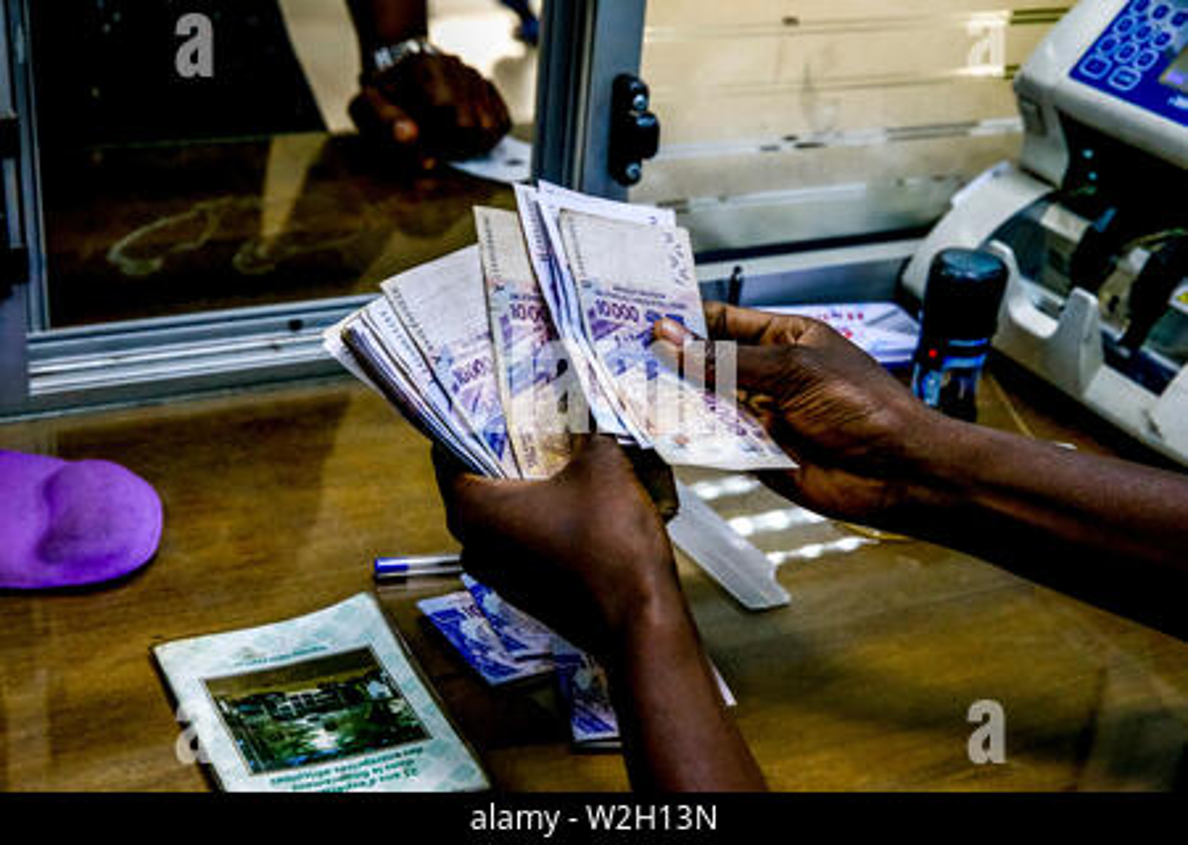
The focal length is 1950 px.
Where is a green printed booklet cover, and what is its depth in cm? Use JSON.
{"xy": [318, 709], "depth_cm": 93.5}
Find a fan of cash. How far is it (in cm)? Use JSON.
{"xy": [553, 341], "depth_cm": 98.7}
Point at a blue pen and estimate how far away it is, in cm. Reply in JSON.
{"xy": [418, 566], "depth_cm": 104.0}
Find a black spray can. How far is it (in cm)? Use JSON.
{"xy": [957, 328], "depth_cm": 117.9}
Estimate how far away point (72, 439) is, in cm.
112.5
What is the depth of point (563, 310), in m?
0.985
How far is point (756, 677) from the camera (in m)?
0.995
